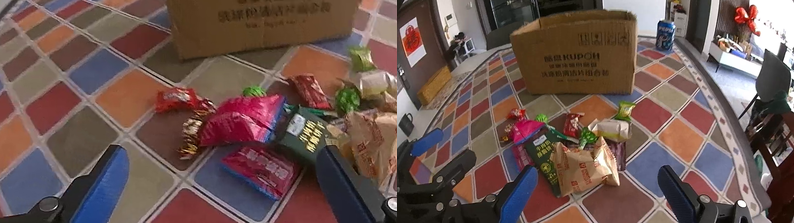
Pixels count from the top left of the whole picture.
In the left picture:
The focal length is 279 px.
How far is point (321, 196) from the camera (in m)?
0.192
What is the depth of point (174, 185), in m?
0.212
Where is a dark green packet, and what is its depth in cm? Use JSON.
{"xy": [304, 133], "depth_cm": 20.9}
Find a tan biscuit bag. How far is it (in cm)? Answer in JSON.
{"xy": [379, 141], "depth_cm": 18.0}
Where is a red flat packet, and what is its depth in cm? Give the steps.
Pixel: (259, 168)
Edge pixels: (249, 184), (272, 148)
Apparent size = sqrt((272 - 249)**2 + (184 - 148)**2) = 43 px
True size ~ 3.3 cm
Distance = focal length * true size / apparent size = 279 * 3.3 / 43 = 21.4 cm
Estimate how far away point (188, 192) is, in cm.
20.8
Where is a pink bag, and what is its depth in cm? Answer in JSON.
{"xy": [241, 119], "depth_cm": 20.8}
